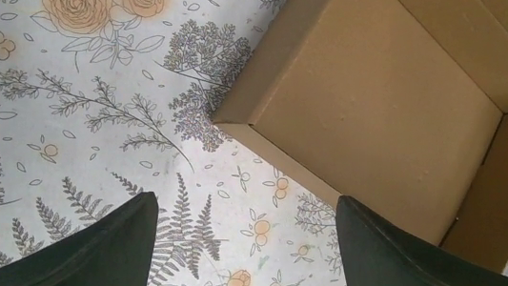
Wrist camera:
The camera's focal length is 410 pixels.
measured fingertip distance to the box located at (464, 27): 28.2 cm
